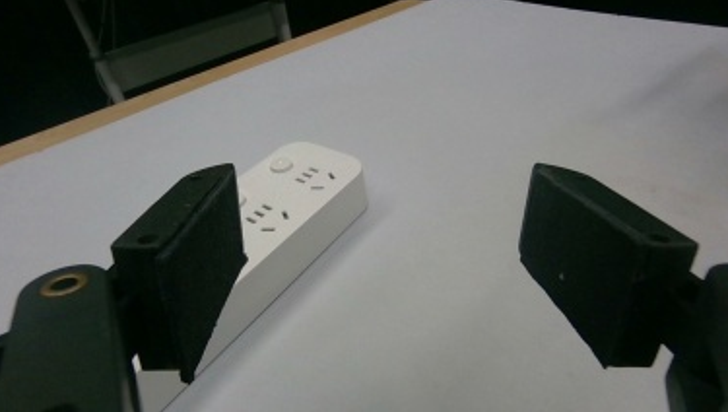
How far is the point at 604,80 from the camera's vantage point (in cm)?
40.0

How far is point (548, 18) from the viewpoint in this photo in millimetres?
555

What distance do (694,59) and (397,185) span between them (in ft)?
1.129

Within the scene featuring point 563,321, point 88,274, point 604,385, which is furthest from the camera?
point 563,321

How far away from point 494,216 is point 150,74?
201.1 centimetres

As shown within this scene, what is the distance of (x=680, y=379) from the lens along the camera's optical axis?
0.069 meters

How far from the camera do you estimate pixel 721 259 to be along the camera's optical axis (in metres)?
0.226

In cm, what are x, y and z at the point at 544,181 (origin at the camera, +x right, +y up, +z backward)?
(4.2, 0.6, -9.9)

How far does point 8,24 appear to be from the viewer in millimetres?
1456

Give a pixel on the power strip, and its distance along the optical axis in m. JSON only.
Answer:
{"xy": [296, 205], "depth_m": 0.246}

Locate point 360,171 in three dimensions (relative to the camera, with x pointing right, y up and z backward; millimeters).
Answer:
(-3, 21, -267)

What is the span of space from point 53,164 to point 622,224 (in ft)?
1.489

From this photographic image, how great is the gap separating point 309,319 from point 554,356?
0.389ft

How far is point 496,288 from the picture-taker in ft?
0.735

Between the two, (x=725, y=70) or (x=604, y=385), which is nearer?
(x=604, y=385)

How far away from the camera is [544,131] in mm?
341

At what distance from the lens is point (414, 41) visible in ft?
1.763

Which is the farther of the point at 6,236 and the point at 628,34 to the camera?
the point at 628,34
